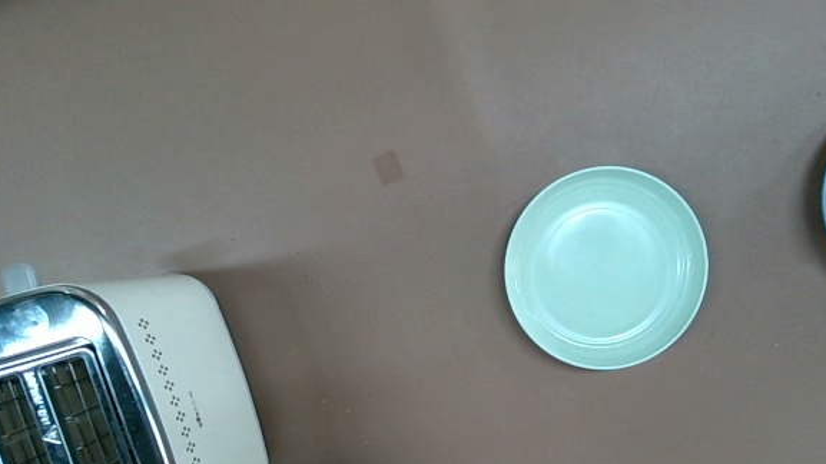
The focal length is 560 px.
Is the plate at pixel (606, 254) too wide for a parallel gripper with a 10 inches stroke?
no
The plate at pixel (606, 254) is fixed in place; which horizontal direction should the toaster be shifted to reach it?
right
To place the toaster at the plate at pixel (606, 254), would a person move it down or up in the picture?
up
